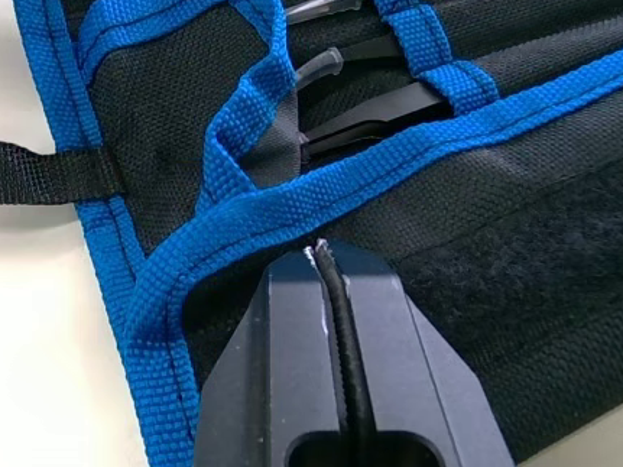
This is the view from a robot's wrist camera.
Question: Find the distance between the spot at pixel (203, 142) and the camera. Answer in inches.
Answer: 4.7 in or so.

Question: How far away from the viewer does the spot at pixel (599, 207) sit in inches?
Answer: It's about 4.5 in away.

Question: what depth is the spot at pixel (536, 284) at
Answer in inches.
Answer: About 4.1 in from the camera.

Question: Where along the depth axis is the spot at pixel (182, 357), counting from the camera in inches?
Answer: Somewhere near 3.8 in.

